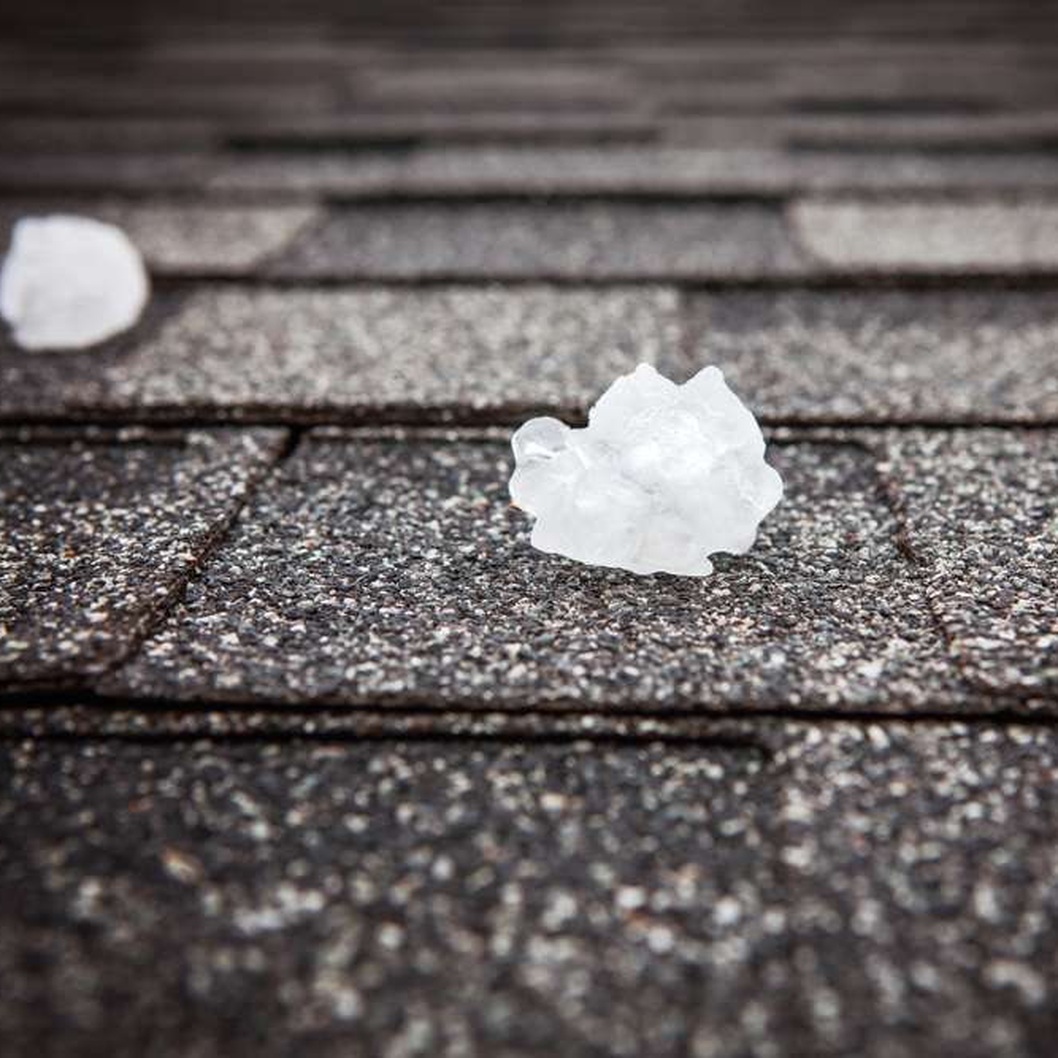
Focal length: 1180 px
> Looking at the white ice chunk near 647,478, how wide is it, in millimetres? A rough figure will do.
The white ice chunk near 647,478: about 49 millimetres.
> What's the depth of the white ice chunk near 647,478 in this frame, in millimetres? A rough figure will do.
Roughly 216 millimetres.
